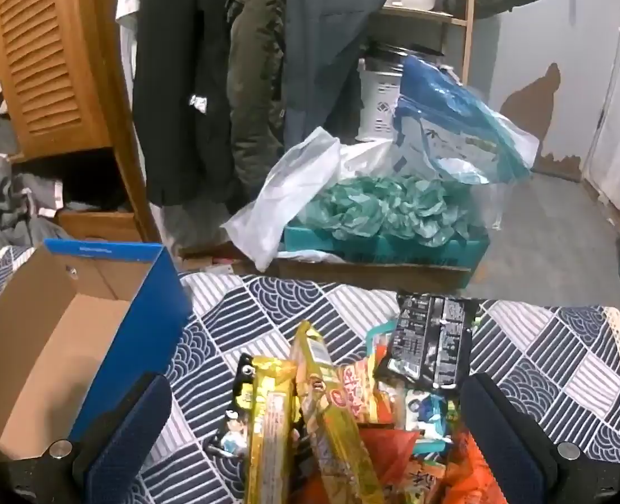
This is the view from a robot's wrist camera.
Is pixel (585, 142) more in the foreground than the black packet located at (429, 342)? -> Nope
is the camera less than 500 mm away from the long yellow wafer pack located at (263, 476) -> Yep
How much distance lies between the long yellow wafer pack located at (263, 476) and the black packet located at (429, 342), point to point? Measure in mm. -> 186
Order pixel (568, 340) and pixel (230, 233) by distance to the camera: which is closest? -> pixel (568, 340)
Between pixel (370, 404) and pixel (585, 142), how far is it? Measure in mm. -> 1803
